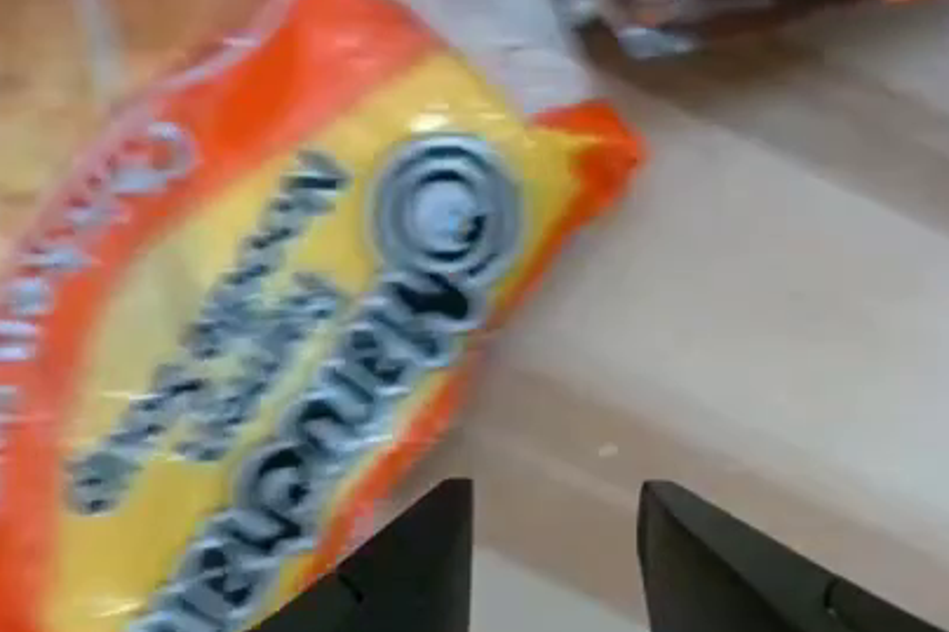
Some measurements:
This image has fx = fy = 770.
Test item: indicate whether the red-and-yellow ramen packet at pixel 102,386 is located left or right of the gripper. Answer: Hmm, left.
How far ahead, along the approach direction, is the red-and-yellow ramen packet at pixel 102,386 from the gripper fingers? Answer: 0.028 m ahead.
